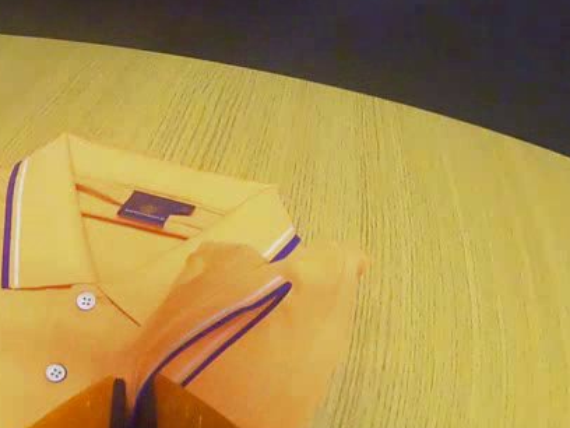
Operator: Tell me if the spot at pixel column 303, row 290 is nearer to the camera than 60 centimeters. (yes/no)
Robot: Yes
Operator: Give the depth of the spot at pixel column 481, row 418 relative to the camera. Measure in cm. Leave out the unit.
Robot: 20.2
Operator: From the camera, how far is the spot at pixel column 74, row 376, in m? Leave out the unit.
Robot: 0.171
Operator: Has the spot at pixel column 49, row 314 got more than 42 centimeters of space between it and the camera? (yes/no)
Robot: No
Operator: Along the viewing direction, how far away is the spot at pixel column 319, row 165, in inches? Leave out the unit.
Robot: 12.9
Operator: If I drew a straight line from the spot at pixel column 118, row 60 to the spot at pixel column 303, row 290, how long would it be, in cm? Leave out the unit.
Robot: 30.8
